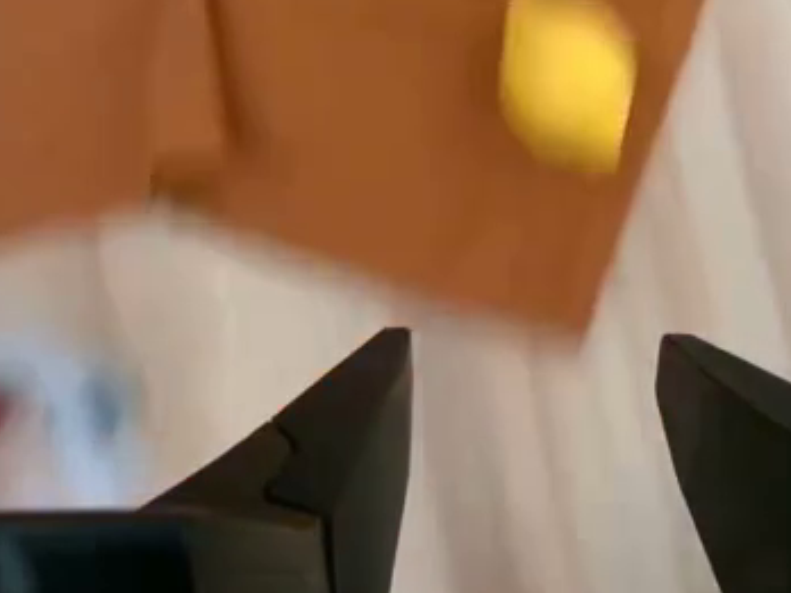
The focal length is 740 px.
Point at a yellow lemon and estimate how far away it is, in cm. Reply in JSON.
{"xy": [567, 64], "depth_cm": 23.9}
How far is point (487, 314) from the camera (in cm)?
28.0
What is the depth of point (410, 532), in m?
0.290
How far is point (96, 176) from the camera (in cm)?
29.4
